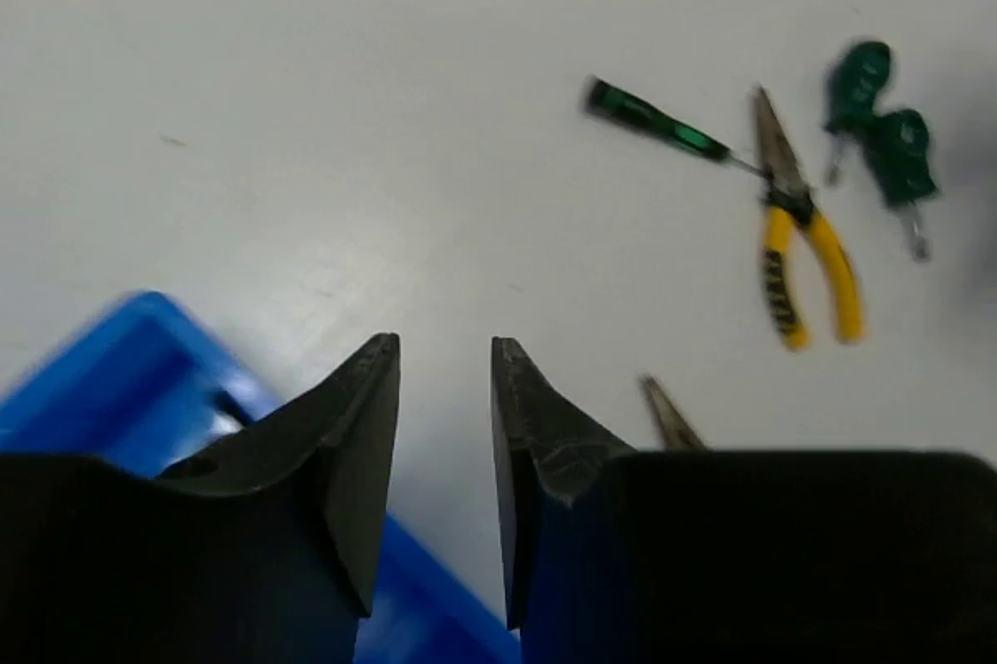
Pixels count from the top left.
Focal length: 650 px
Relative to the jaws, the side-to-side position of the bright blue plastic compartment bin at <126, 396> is 14cm to the left.
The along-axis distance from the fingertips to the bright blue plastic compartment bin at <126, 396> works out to 6cm.
